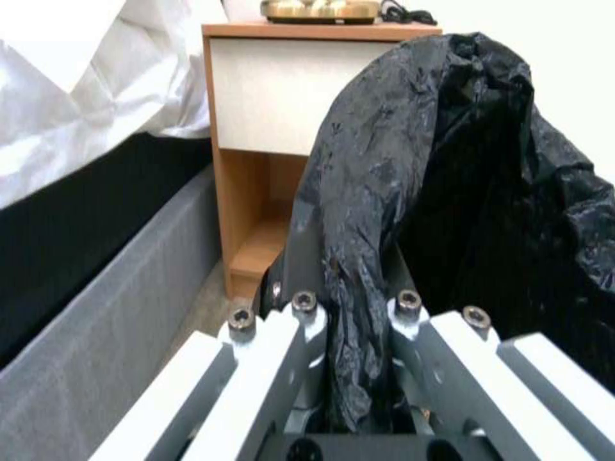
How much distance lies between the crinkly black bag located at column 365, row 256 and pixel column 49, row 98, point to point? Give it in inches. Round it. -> The distance is about 14 inches.
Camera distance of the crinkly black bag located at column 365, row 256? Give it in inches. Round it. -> I'd estimate 4 inches.
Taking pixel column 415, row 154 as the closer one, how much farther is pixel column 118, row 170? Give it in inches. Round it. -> Around 15 inches, I think.
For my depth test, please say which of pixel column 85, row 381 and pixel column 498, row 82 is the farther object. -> I think pixel column 85, row 381.
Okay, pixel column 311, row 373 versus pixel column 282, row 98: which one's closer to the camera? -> The nearer one is pixel column 311, row 373.
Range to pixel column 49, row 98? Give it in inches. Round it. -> Estimated at 12 inches.
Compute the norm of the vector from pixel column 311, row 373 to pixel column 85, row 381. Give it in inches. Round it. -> I get 18 inches.
